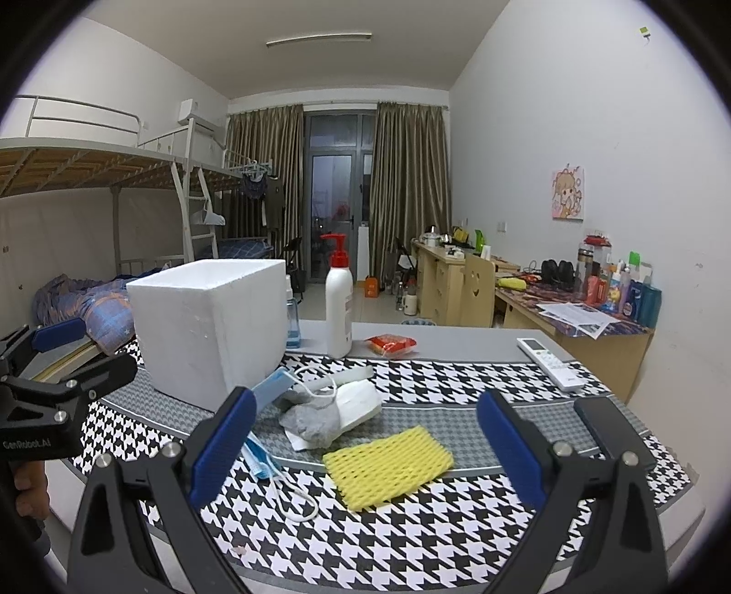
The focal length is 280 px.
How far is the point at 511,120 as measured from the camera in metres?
1.619

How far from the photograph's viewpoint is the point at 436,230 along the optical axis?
3.429 meters

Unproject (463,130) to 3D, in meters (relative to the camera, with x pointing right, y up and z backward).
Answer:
(1.189, 2.221, -2.772)

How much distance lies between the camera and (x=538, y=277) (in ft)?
3.930

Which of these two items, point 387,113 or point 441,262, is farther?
point 387,113

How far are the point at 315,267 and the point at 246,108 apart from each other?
9.330ft

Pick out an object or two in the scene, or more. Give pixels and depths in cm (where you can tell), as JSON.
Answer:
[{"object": "remote", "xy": [548, 363], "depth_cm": 39.9}, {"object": "white pump bottle", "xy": [338, 306], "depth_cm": 42.3}, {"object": "dark phone", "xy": [607, 429]}, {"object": "red snack packet", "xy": [392, 343], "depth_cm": 46.0}, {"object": "yellow foam net", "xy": [389, 461]}, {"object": "blue face mask", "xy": [269, 388], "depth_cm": 26.9}]

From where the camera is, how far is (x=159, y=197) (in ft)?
7.460

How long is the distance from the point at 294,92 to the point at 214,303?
4.421 metres

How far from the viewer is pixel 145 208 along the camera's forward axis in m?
2.106

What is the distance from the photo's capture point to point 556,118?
41.76 inches

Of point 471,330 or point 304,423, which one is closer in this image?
point 304,423

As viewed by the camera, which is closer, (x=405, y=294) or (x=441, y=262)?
(x=441, y=262)

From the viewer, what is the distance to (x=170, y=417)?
26.8 cm

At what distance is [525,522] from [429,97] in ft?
14.682

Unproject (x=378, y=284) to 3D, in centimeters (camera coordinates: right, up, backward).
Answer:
(17.0, 35.1, -372.9)

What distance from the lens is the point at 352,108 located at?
3.241 m

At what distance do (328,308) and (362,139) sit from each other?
3936 mm
